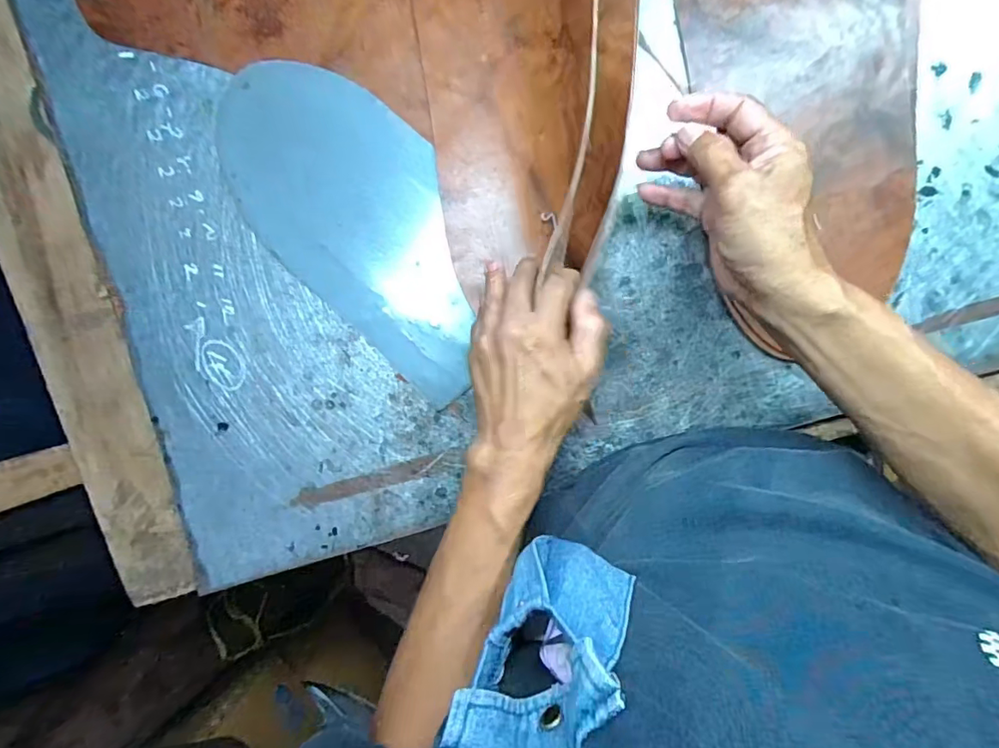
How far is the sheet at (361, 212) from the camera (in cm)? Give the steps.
Edge pixels: (226, 86), (474, 319)
Real span ≈ 28.2 cm
Span in the image = sqrt((474 - 226)^2 + (319 - 86)^2) = 340 px
Focal length ≈ 520 px
Depth = focal length * real span / span in the image = 520 * 28.2 / 340 = 43.1 cm
